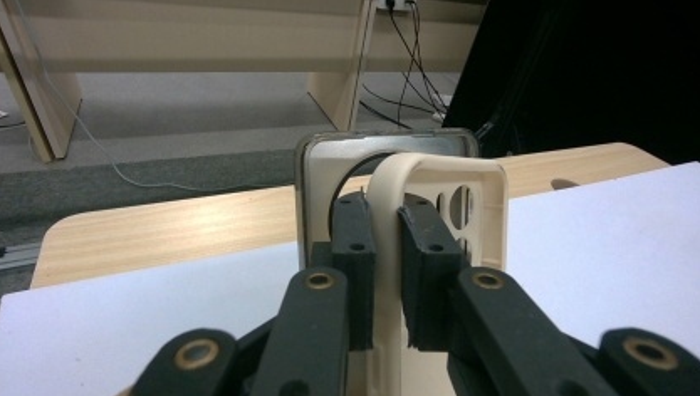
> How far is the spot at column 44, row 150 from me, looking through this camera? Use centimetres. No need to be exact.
The distance from the camera to the spot at column 44, row 150 is 129 centimetres.
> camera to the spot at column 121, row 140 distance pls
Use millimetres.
The spot at column 121, row 140 is at a depth of 1508 millimetres.
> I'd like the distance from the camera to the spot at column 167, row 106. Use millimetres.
The spot at column 167, row 106 sits 1795 millimetres from the camera.
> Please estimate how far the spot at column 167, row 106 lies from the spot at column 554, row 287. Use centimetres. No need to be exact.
The straight-line distance between the spot at column 167, row 106 and the spot at column 554, row 287 is 192 centimetres.
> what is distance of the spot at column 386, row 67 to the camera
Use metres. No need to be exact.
From the lens, the spot at column 386, row 67 is about 1.66 metres away.
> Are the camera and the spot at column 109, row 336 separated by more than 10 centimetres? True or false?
True.
